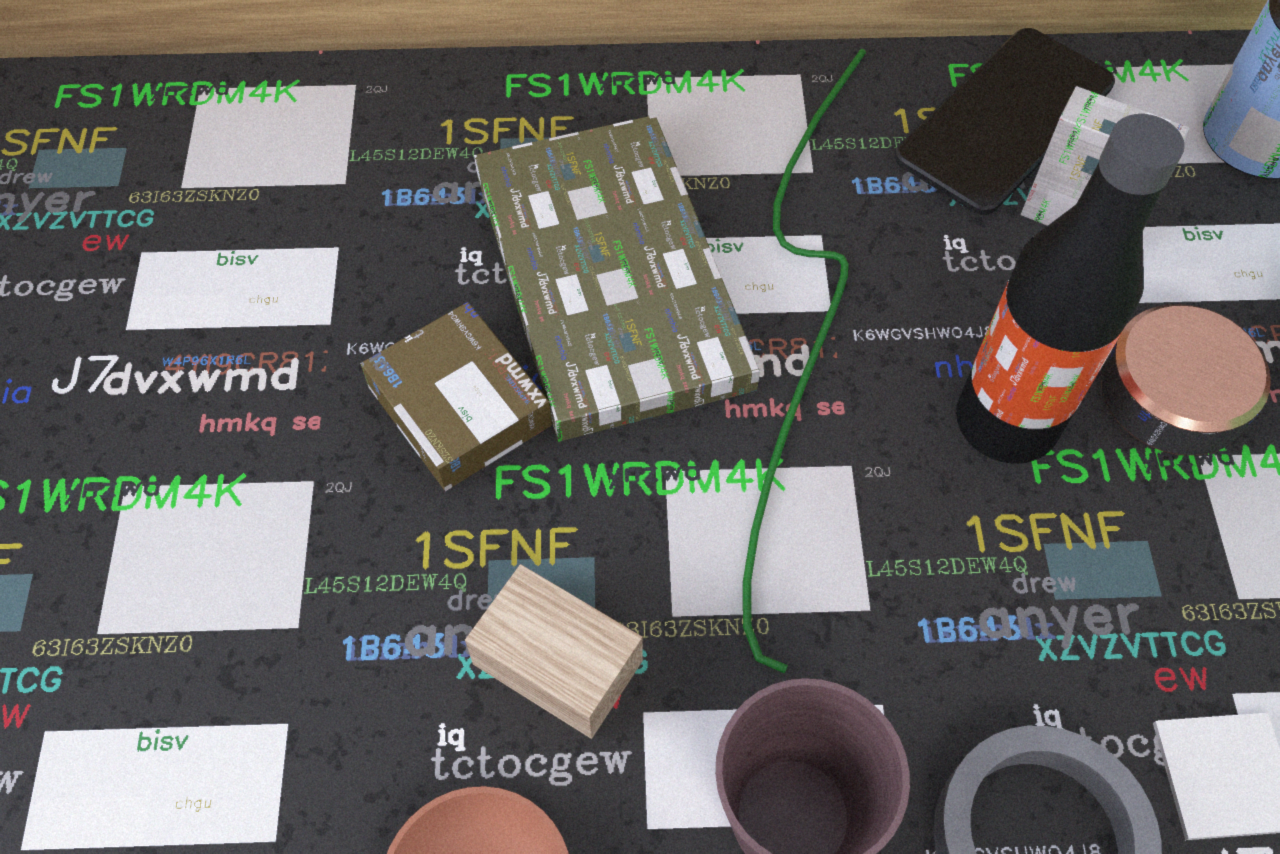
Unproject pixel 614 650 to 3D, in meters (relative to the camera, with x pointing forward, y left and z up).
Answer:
(0.625, 0.013, -0.110)

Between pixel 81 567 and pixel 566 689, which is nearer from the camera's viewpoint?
pixel 566 689

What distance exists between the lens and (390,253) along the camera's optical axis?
79.1 centimetres

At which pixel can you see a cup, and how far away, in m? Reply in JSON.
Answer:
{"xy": [811, 771], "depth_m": 0.628}

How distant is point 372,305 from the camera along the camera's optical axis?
0.771 meters

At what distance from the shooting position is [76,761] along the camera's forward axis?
634mm

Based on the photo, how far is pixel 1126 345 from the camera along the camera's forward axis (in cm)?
71.5

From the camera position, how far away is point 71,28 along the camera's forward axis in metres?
0.915

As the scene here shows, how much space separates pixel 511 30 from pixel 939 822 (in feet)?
2.047

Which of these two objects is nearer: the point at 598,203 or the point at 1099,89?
the point at 598,203

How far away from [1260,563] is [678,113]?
450mm

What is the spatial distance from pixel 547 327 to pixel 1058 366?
283mm

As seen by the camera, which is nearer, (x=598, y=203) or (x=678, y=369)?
(x=678, y=369)

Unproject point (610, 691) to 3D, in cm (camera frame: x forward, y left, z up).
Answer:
(62.4, 1.4, -13.0)

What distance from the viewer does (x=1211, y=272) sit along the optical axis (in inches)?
30.87

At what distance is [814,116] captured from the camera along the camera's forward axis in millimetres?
842

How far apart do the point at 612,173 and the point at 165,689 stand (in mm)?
396

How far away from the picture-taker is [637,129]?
81.1cm
